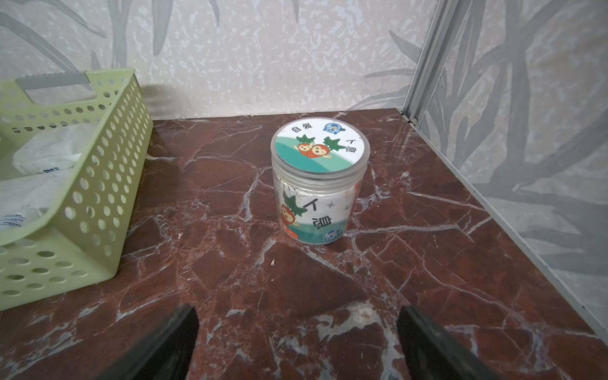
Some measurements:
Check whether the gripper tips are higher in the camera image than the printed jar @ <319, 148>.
No.
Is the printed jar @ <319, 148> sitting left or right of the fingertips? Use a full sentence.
To bring the tool in line with the printed jar @ <319, 148>, nudge it right.
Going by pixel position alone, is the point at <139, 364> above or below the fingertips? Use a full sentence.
The point at <139, 364> appears below the fingertips in the image.
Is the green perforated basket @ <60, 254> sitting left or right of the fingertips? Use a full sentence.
To bring the tool in line with the green perforated basket @ <60, 254>, nudge it left.
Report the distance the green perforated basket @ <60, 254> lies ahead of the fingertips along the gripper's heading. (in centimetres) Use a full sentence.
The forward distance from the fingertips along the gripper's axis to the green perforated basket @ <60, 254> is 5.4 cm.
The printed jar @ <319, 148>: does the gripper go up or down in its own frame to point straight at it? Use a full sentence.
In the gripper's frame, pointing straight at the printed jar @ <319, 148> requires the gripper to move up.
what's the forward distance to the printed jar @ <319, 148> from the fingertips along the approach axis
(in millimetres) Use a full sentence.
Counting only the direction the gripper points, the printed jar @ <319, 148> is ahead of the jaw tips by 112 mm.
